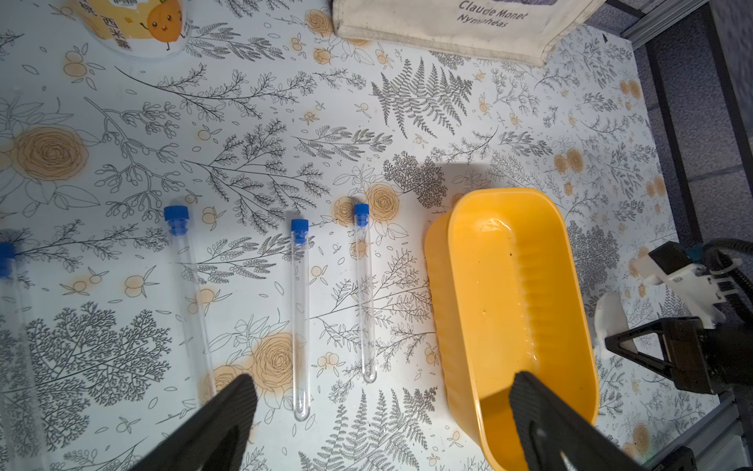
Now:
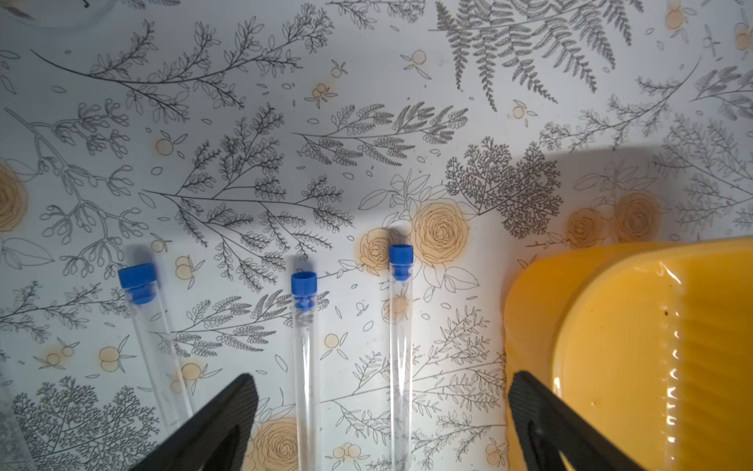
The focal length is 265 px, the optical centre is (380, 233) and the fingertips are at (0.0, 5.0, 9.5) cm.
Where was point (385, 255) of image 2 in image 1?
[350, 213]
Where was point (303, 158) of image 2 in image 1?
[298, 151]
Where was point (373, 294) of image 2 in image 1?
[343, 239]
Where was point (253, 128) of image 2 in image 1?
[266, 130]
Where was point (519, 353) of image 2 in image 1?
[436, 279]
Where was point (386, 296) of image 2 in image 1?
[352, 240]
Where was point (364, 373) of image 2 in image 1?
[339, 295]
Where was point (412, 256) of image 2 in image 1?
[368, 210]
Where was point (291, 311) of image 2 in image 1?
[287, 249]
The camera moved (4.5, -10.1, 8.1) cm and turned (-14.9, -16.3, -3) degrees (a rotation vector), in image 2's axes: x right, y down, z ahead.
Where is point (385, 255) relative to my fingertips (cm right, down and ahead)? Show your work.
Match in image 1: (350, 213)
Lens distortion: small
Corrected for the turn = (350, 213) rotated by (14.9, 16.3, 3) degrees = (430, 140)
Parallax in y = 140 − 255 = -115 px
Pixels from centre = 140 − 233 = -93 px
Depth = (focal length × move down − pixels from centre × move ahead) ÷ parallax = (265 × (-10.1) − (-93) × 8.1) ÷ (-115) = (-2676.5 − (-753.3)) ÷ (-115) = -1923.2 ÷ (-115) = 16.7 cm
Right of the camera = (x − centre x) × depth ÷ focal length = (385 − 380) × 16.7 ÷ 265 = 0.3 cm
Down from the camera = (y − centre y) × depth ÷ focal length = (255 − 233) × 16.7 ÷ 265 = 1.4 cm
From the fingertips = (right, down, depth) − fingertips = (0.3, 1.4, 16.7) − (0.0, 5.0, 9.5) = (0.3, -3.6, 7.2) cm
Between the fingers? no
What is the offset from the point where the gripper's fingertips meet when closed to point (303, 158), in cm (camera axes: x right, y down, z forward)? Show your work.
Match in image 1: (298, 151)
Lens distortion: small
Corrected for the turn = (298, 151) rotated by (14.9, 16.3, 3) degrees = (378, 70)
Parallax in y = 70 − 158 = -88 px
Pixels from centre = 70 − 233 = -163 px
Depth = (focal length × move down − pixels from centre × move ahead) ÷ parallax = (265 × (-10.1) − (-163) × 8.1) ÷ (-88) = (-2676.5 − (-1320.3)) ÷ (-88) = -1356.2 ÷ (-88) = 15.4 cm
Right of the camera ≈ -4.5 cm
Down from the camera ≈ -4.1 cm
From the fingertips = (right, down, depth) − fingertips = (-4.5, -4.1, 15.4) − (0.0, 5.0, 9.5) = (-4.5, -9.1, 5.9) cm
Between the fingers? no
